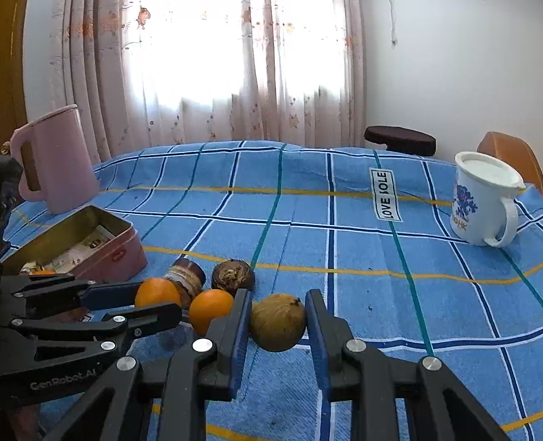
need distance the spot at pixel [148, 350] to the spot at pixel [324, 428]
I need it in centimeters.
Close to 13.7 cm.

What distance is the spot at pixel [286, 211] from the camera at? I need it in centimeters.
Around 33.3 cm.

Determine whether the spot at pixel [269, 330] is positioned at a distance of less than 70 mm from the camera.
no

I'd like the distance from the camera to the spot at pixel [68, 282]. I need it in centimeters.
I'd say 13.6 cm.

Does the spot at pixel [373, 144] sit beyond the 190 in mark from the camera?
no

